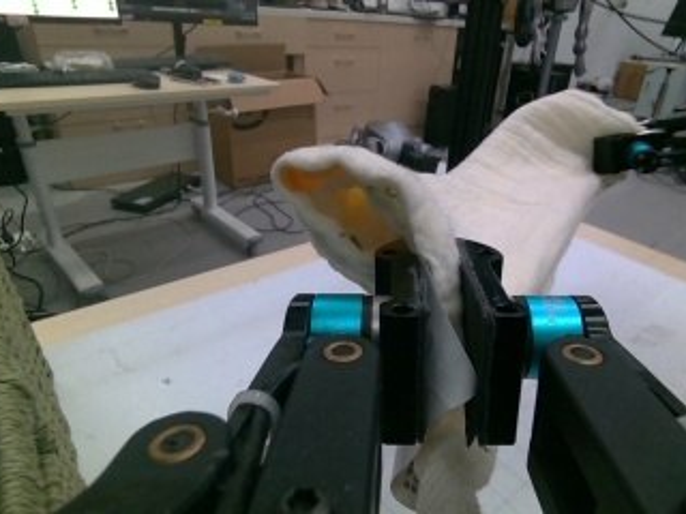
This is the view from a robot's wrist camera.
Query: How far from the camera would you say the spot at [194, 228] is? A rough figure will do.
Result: 207 cm.
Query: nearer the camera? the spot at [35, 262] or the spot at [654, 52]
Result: The spot at [35, 262].
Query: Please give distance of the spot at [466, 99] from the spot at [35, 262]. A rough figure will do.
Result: 165 cm.
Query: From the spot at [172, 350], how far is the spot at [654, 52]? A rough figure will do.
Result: 421 cm.
